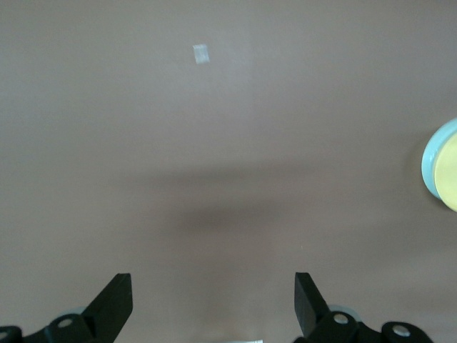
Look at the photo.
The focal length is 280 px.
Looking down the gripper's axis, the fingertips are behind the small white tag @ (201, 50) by 36.2 centimeters.
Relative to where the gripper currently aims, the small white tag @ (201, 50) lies 4.5 centimeters to the left and 25.8 centimeters up.
